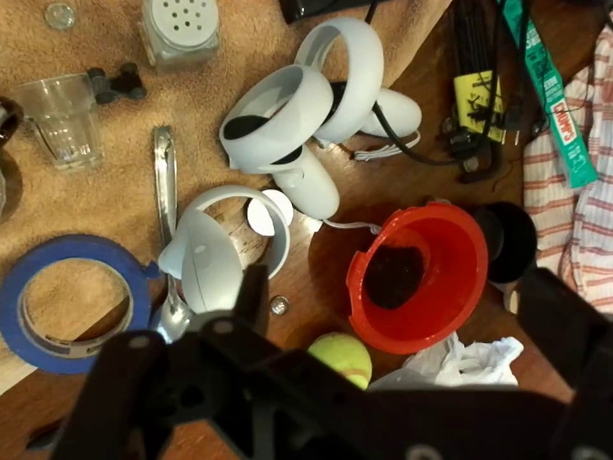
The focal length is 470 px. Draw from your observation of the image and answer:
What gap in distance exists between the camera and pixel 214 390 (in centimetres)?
10.3

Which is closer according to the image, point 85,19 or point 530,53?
point 85,19

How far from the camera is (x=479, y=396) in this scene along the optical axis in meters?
0.090

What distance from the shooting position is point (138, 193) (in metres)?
0.384

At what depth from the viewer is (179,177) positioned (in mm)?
395

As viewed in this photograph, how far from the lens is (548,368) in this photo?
0.581m

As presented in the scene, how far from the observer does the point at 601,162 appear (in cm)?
50.9

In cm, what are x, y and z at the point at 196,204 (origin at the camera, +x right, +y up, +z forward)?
(-8.8, 2.0, 37.8)

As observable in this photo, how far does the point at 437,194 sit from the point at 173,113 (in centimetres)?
27.2

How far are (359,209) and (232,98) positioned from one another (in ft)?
0.528

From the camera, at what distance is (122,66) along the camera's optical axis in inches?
14.28

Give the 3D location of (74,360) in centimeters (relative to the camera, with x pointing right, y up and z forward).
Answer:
(-18.4, -10.4, 37.1)

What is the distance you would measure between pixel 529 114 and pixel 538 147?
3.8 cm

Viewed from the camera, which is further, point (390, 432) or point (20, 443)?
point (20, 443)

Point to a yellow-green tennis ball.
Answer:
(338,358)

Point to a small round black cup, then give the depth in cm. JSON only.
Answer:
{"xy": [513, 243], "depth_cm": 50.3}

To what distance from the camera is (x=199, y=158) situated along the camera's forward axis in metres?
0.394

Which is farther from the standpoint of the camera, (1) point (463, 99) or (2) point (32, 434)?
(1) point (463, 99)

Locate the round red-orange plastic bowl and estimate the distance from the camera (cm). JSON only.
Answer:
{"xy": [435, 274], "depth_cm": 49.0}

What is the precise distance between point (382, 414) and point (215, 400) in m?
0.042
